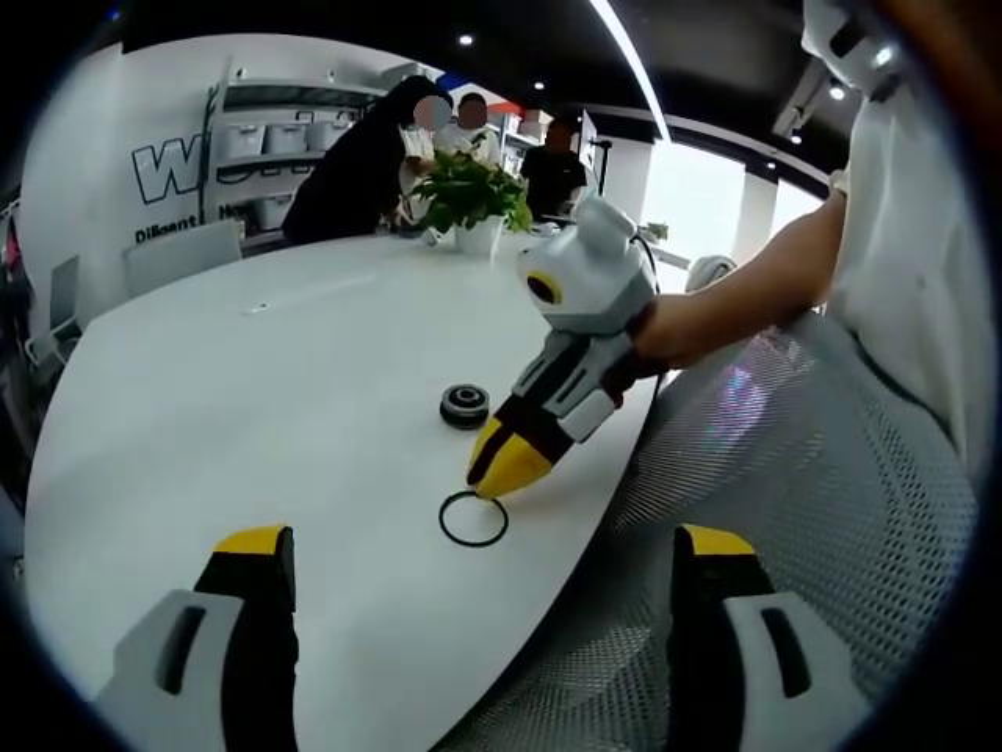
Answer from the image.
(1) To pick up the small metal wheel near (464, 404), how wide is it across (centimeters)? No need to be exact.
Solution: About 4 centimeters.
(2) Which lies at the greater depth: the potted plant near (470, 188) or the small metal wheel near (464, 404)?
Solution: The potted plant is deeper.
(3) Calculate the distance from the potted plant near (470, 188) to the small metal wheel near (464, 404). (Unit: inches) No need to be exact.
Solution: It's about 30 inches.
